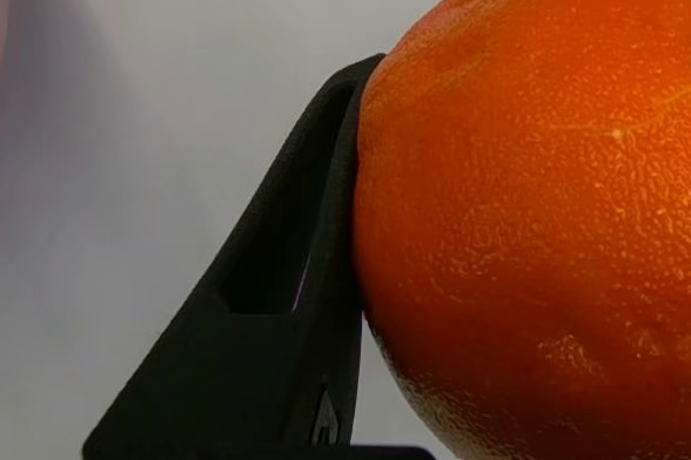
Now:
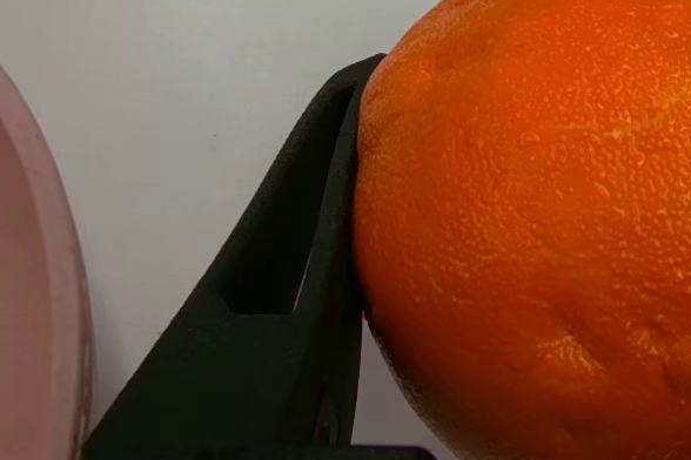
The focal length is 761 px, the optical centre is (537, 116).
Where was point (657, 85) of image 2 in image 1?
moved
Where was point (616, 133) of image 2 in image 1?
moved
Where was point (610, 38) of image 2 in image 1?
moved
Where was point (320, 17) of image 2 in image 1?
out of view
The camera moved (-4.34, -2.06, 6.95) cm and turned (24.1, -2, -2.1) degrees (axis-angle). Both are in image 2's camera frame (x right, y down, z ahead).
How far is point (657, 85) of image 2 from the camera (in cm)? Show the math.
Same point in image 1: it moved, so can't triangulate
Depth ≈ 7.9 cm
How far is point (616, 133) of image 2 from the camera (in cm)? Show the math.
Same point in image 1: it moved, so can't triangulate
Depth ≈ 7.7 cm
